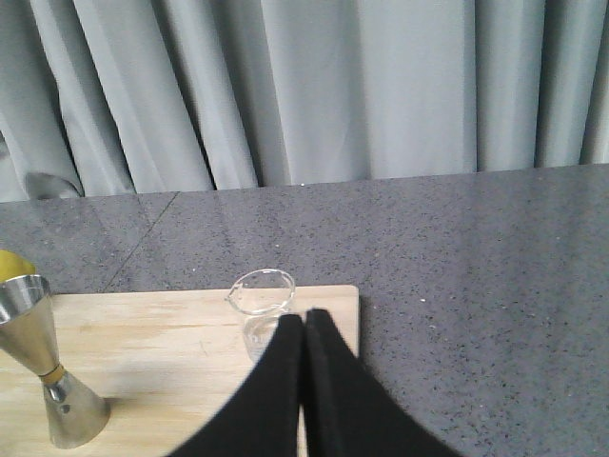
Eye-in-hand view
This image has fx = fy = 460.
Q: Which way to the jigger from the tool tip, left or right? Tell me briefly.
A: Relative to the end effector, the jigger falls on the left.
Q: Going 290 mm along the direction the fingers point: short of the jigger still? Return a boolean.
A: False
